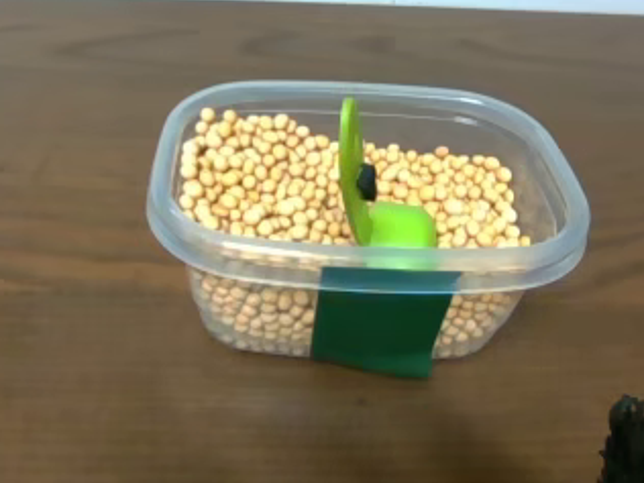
What's the depth to pixel [176, 265] (inches)? Around 12.0 in.
How far does the camera sit from pixel [577, 428] (inches)? Around 10.1 in.
Which is further off, pixel [461, 125] or pixel [369, 343]? Pixel [461, 125].
What's the depth to pixel [121, 272] (inches)? Around 11.8 in.
Estimate the camera's range to pixel [396, 280]. Report lengths in inches. Around 8.6 in.
